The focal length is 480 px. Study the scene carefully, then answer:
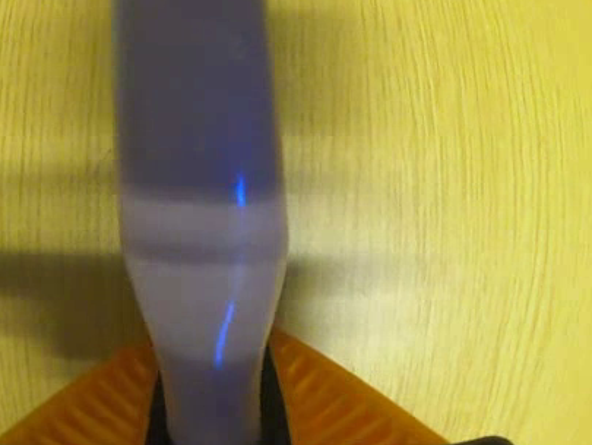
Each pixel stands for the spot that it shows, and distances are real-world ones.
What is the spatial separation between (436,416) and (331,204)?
101 millimetres

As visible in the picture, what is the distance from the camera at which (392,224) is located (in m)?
0.148

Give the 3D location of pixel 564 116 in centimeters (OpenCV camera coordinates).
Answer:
(10.9, -4.2, 16.0)

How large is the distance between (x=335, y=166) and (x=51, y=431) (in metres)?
0.113

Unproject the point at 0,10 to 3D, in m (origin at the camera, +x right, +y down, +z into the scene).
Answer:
(-0.096, -0.078, 0.117)

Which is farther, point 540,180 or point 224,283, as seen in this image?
point 540,180

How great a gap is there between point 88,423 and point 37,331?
2.17 inches

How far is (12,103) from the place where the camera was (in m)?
0.122

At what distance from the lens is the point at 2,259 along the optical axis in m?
0.126

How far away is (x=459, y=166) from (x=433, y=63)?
0.040 metres

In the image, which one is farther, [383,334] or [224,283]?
[383,334]

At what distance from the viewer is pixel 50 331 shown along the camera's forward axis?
13.1 cm

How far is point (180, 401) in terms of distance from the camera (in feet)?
0.333

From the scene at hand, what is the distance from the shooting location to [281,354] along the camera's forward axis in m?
0.130

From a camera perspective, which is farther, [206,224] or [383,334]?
[383,334]

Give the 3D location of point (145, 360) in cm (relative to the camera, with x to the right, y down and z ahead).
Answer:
(-4.0, 4.5, 12.1)

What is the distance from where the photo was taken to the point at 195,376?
0.102 meters

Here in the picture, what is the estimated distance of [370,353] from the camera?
151 millimetres

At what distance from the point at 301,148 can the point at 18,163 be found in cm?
8.8

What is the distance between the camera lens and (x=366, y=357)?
0.150 metres
